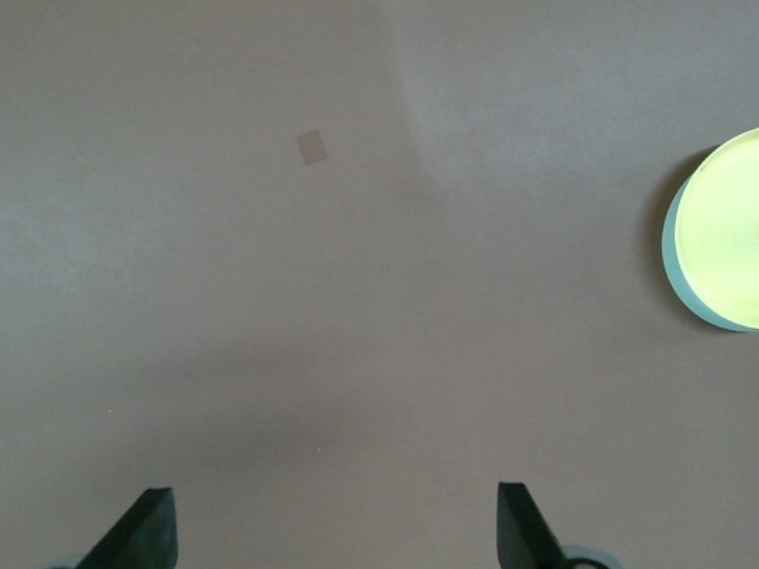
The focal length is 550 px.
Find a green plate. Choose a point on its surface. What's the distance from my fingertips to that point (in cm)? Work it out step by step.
Where the fingertips would meet: at (338, 495), depth ≈ 16.4 cm
Green plate: at (678, 267), depth ≈ 51.0 cm
Forward = object depth - fingertip depth = 51.0 - 16.4 = 34.6 cm
Right of the fingertips ≈ 29.8 cm
Down from the fingertips ≈ -8.3 cm
Straight-line distance = sqrt(forward^2 + right^2 + down^2) = sqrt(34.6^2 + 29.8^2 + (-8.3)^2) = 46.4 cm
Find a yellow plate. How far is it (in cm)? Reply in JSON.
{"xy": [755, 229], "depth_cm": 51.9}
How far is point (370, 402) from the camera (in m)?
0.56
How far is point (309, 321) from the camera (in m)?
0.55
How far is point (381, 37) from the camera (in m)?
0.52
